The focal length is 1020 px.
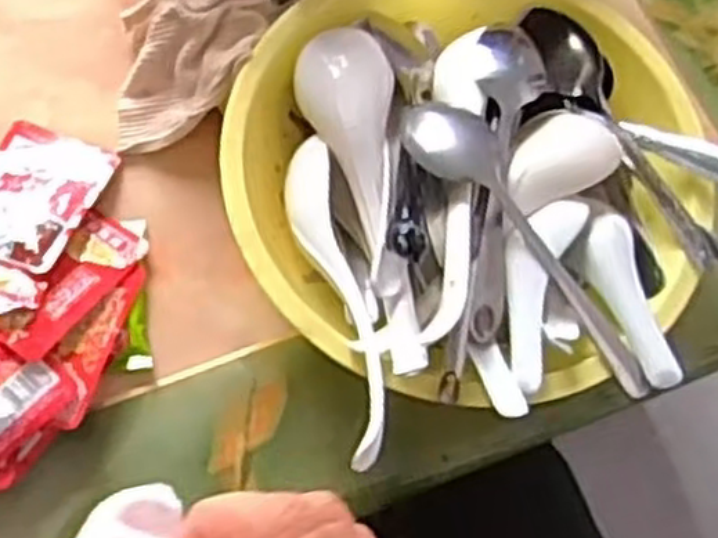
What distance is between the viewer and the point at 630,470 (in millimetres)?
1076

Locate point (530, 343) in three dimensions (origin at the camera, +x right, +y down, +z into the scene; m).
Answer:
(0.080, 0.034, 0.513)

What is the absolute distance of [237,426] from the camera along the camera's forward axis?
1.814 feet

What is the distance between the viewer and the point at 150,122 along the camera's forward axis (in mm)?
589

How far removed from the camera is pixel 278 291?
1.689 ft

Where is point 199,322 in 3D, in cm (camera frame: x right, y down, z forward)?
(-9.1, 2.9, 57.2)

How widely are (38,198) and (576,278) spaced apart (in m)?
0.29

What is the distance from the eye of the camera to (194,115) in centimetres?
57.2

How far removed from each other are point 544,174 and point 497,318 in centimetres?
7.8

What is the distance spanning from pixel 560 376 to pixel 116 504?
273 mm

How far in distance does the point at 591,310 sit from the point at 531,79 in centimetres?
13.3

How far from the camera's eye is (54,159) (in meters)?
0.58

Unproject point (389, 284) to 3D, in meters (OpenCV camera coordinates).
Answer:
(0.012, 0.006, 0.510)

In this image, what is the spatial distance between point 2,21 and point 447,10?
0.27 m

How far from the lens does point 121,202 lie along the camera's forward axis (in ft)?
1.92

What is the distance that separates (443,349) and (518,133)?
136 millimetres

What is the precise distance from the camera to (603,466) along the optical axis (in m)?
1.09

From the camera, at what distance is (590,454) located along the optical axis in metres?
1.09
